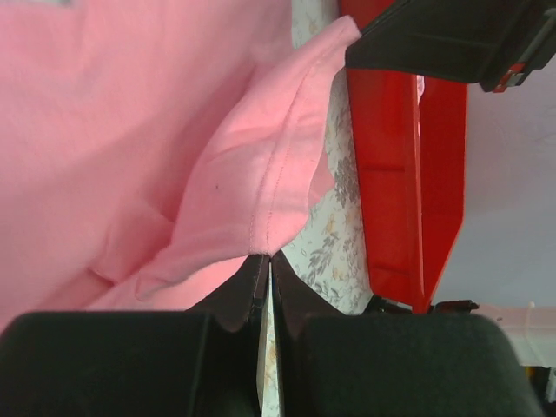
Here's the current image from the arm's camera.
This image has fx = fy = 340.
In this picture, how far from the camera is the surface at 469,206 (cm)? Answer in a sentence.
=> The surface at 469,206 has a depth from the camera of 65.3 cm.
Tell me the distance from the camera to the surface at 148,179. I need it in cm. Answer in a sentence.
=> The z-distance from the camera to the surface at 148,179 is 19.7 cm.
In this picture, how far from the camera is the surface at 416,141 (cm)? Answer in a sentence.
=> Relative to the camera, the surface at 416,141 sits at a depth of 35.6 cm.
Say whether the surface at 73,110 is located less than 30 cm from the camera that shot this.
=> yes
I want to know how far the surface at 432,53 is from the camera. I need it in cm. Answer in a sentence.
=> From where the picture was taken, the surface at 432,53 is about 19.5 cm away.
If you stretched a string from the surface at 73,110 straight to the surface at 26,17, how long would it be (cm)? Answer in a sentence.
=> A string stretched from the surface at 73,110 to the surface at 26,17 would measure 4.0 cm.
